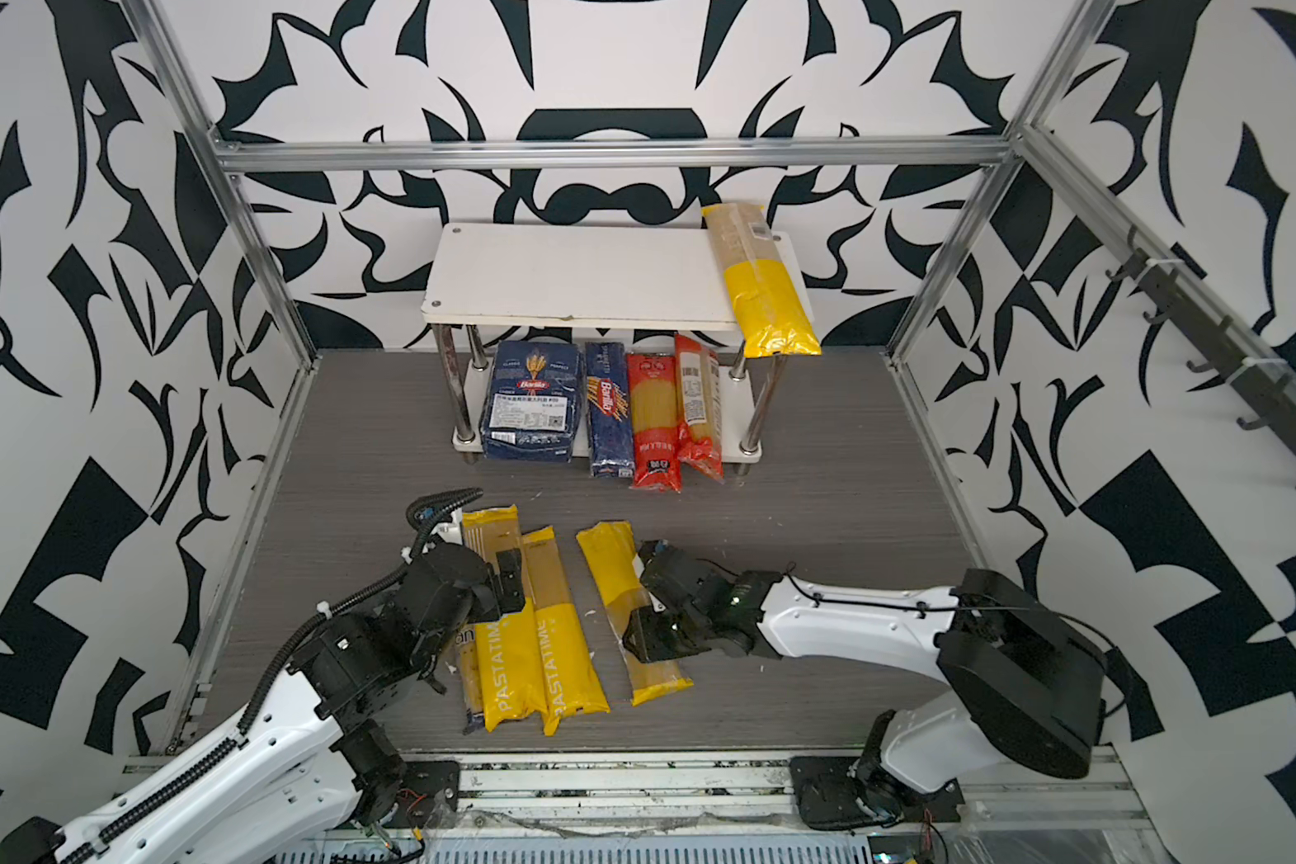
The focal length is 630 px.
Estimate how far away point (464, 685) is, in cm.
81.4
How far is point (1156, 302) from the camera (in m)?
0.69
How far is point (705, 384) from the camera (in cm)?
104.6
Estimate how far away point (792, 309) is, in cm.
76.5
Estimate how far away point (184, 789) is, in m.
0.44
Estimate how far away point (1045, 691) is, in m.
0.45
